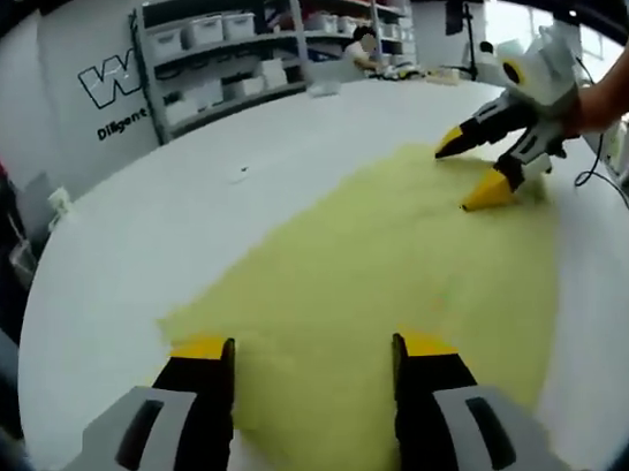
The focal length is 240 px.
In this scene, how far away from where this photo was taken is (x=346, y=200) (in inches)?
9.11

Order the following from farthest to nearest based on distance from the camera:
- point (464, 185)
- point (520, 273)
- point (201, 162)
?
point (201, 162) > point (464, 185) > point (520, 273)

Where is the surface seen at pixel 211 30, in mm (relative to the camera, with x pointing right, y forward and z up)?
(-826, 1288, 1601)

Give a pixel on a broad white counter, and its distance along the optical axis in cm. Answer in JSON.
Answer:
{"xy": [233, 215], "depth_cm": 25.0}

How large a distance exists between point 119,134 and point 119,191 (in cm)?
194.6

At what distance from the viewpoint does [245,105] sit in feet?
7.410

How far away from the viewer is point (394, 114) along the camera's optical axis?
0.489 metres

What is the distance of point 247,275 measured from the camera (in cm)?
17.6

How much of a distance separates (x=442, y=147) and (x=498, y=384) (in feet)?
0.819

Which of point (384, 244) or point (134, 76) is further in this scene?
point (134, 76)

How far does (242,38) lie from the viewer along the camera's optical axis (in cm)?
148.9

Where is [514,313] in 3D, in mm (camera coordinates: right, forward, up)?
(128, 112, -52)

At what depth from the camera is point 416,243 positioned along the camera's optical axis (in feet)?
0.566

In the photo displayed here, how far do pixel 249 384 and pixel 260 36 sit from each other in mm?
2363

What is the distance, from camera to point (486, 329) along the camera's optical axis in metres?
0.111

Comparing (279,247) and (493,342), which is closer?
(493,342)

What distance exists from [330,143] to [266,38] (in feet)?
6.779

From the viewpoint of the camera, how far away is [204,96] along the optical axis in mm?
1757
